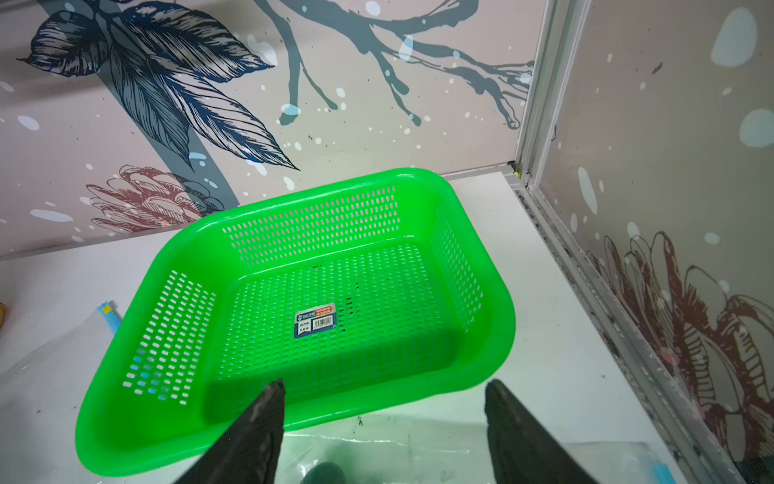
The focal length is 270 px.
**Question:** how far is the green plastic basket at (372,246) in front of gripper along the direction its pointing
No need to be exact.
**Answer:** ~0.30 m

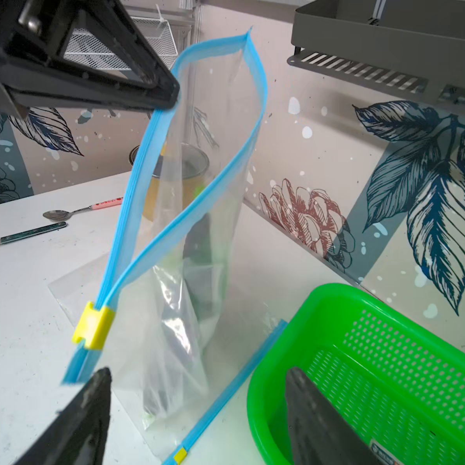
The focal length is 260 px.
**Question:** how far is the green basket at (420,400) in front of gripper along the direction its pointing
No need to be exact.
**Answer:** ~0.17 m

